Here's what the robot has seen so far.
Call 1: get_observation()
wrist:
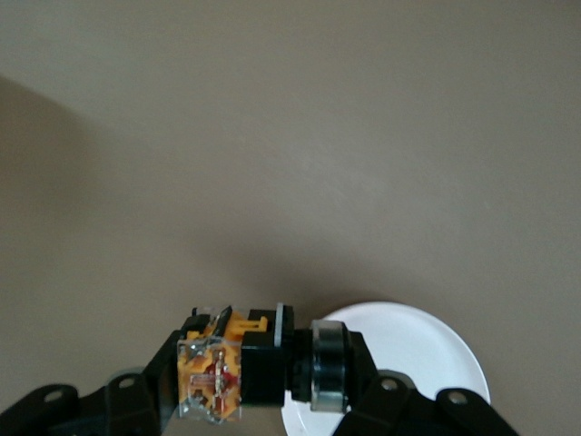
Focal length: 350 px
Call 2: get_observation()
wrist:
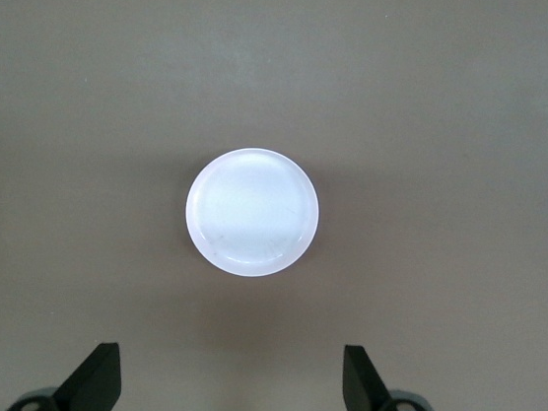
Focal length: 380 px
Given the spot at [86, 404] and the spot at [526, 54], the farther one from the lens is the spot at [526, 54].
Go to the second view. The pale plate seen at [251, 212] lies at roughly 21.5 in from the camera.
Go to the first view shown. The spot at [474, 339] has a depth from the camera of 12.6 in.
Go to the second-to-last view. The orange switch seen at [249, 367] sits 5.2 in from the camera.
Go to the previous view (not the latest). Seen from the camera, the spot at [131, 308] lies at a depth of 14.2 in.
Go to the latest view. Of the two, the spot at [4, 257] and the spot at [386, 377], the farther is the spot at [386, 377].
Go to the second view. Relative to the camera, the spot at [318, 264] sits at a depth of 22.6 in.
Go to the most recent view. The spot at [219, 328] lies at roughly 23.1 in from the camera.
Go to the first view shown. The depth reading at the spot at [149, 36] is 14.1 in.
